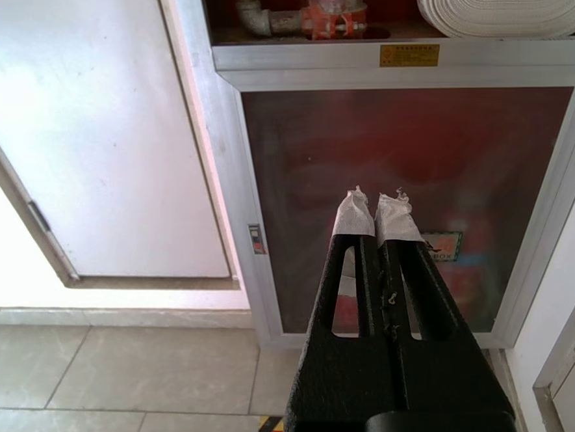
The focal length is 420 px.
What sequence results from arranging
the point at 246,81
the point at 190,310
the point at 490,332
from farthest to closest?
the point at 190,310
the point at 490,332
the point at 246,81

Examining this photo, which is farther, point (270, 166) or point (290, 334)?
point (290, 334)

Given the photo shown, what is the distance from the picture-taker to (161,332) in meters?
1.466

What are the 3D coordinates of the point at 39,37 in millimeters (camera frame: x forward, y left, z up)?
(937, 514, 372)

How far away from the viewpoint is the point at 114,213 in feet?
4.020

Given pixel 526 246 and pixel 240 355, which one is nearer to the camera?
pixel 526 246

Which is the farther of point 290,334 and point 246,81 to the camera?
point 290,334

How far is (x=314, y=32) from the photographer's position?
2.282ft

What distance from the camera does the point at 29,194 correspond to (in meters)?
1.223

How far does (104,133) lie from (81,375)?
78.2cm

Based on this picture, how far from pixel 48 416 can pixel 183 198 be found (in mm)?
754

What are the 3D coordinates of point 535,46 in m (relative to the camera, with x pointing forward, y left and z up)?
(0.592, -0.374, 0.257)

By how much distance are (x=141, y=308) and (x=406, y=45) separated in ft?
3.929

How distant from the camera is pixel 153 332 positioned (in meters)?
1.464

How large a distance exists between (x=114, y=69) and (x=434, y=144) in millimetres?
703

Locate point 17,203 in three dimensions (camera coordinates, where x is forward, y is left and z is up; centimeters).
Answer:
(122.1, 73.0, 3.2)

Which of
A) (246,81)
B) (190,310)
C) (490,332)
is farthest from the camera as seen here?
(190,310)

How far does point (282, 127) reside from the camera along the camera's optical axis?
746 millimetres

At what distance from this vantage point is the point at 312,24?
69.3 centimetres

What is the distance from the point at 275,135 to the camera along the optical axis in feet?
2.486

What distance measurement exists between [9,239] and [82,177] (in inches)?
13.73

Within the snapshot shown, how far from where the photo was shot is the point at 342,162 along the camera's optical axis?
2.538ft

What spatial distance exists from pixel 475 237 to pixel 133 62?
0.821m
